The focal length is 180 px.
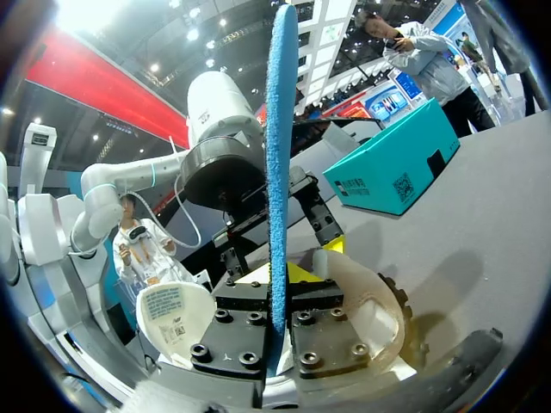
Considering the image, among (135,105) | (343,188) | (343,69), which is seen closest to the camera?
(343,188)

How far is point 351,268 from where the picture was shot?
0.092 m

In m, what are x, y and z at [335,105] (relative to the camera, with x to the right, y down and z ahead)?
(2.157, -3.595, 6.206)

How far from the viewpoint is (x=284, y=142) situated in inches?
2.46

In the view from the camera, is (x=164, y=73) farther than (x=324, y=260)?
Yes

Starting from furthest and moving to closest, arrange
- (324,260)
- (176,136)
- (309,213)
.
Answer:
(176,136) → (309,213) → (324,260)

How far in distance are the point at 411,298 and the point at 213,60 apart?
239.90 inches

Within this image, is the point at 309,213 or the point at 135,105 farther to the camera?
the point at 135,105

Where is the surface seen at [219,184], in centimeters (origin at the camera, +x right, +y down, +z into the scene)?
(-5.2, -1.2, 15.1)

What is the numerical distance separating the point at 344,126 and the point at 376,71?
604.2cm

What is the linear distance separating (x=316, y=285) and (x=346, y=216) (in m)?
0.467

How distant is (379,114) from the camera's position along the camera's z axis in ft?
17.638

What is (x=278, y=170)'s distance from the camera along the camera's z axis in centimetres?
6.4

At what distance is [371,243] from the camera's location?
0.948 feet

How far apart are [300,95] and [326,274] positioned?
23.819 ft

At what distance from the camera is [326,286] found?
80 mm

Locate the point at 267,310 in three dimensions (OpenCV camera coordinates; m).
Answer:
(-0.006, 0.051, 0.072)

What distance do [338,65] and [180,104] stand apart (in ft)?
20.006

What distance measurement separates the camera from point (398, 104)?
4.964 metres

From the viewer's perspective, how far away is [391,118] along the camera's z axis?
5168 millimetres

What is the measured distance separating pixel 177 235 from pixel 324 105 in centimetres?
644.8

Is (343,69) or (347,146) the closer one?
(347,146)

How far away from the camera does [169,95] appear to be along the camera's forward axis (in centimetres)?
431.0
